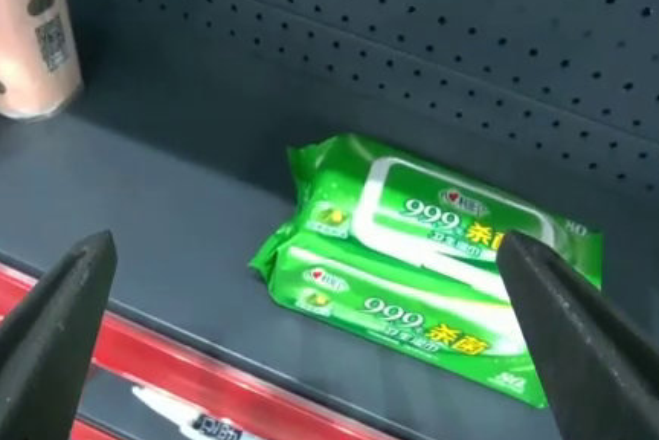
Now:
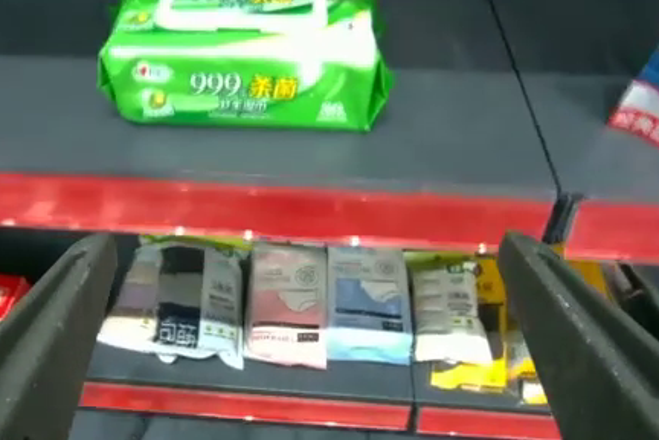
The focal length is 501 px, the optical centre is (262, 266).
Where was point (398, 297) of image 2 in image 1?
out of view
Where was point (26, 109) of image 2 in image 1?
[165, 236]
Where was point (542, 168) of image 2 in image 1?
out of view
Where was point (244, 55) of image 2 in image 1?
[440, 305]
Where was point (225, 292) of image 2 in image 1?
hidden
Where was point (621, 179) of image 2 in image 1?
out of view
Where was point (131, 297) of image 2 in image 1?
hidden
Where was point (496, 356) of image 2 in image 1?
out of view
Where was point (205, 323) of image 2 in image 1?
hidden
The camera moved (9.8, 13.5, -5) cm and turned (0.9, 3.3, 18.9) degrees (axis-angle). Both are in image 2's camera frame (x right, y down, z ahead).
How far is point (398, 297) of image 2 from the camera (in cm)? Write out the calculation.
In image 1: out of view, so can't triangulate
Depth by eye ≈ 73.2 cm
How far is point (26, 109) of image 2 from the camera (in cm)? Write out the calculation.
In image 1: (165, 236)
Lens distortion: small
Without the rotation = (165, 236) rotated by (-0.9, -3.3, -18.9) degrees = (132, 282)
Parallax in y = 282 - 109 = 173 px
Pixels from centre = 282 - 266 = 16 px
Depth = (focal length * move down - pixels from centre * move ahead) / parallax = (501 * 13.5 - 16 * (-5)) / 173 = (6763.5 - (-80)) / 173 = 6843.5 / 173 = 39.6 cm
